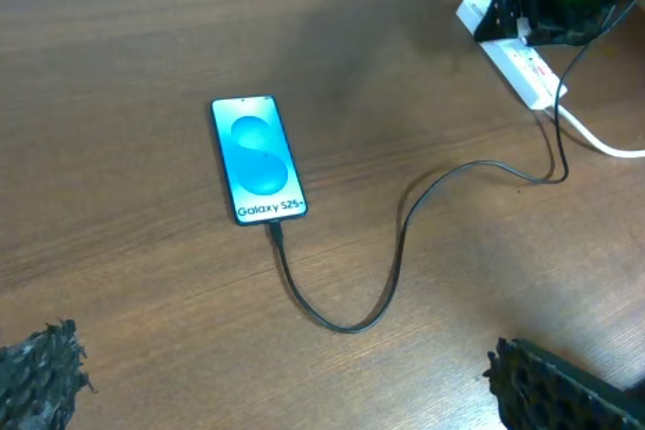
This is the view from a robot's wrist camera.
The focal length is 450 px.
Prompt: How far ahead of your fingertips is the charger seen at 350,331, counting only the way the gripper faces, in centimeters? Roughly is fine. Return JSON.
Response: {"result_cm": 25}

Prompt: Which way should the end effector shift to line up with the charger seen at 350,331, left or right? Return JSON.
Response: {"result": "right"}

